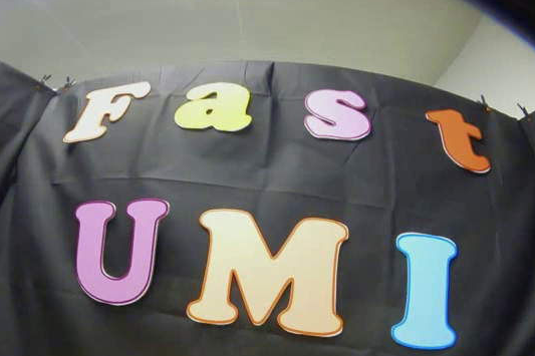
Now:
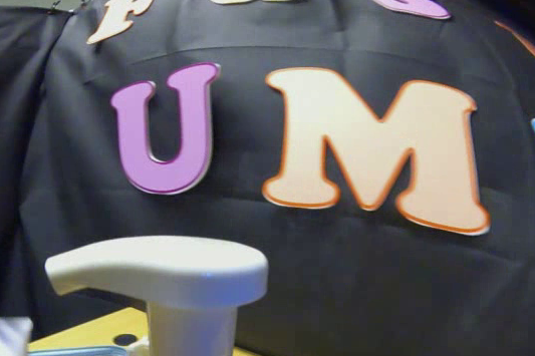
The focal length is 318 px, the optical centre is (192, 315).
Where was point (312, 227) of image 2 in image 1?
[219, 336]
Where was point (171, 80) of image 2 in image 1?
[129, 209]
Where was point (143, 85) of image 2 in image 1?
[105, 205]
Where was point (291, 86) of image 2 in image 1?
[216, 226]
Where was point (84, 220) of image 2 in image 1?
[35, 314]
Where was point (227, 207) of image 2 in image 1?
[158, 319]
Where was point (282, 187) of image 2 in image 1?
[199, 308]
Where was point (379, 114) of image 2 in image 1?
[273, 252]
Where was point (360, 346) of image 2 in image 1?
out of view
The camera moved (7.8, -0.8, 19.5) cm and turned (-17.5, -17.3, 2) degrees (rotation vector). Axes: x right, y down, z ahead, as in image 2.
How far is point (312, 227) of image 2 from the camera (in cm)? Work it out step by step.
Same point in image 1: (219, 336)
Lens distortion: too large to triangulate
Estimated depth ≈ 44.9 cm
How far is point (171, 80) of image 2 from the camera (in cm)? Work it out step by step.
Same point in image 1: (129, 209)
Lens distortion: too large to triangulate
Estimated depth ≈ 45.7 cm
